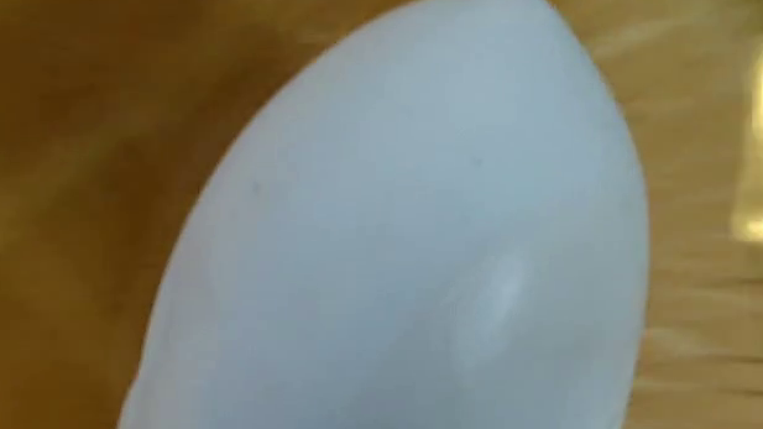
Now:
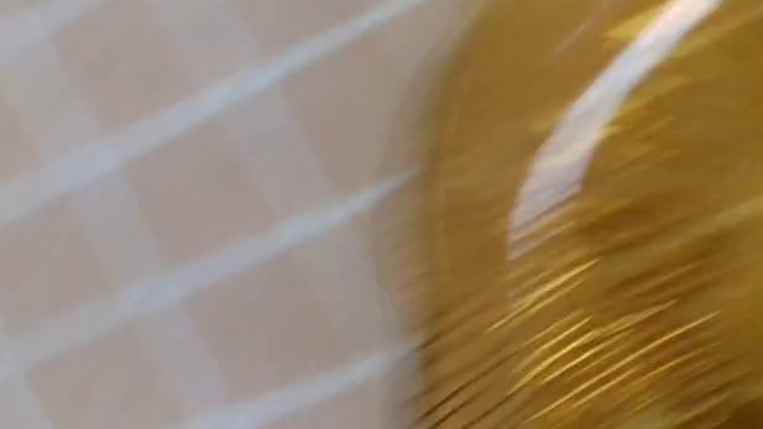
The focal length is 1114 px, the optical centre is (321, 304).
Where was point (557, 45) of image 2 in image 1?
out of view
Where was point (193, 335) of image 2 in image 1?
out of view
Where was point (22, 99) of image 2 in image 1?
out of view
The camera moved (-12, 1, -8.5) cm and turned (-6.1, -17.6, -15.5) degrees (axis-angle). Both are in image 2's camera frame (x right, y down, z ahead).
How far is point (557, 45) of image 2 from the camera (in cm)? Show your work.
Match in image 1: out of view, so can't triangulate
Depth ≈ 26.1 cm
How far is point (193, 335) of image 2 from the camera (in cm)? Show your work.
Match in image 1: out of view, so can't triangulate
Depth ≈ 30.2 cm
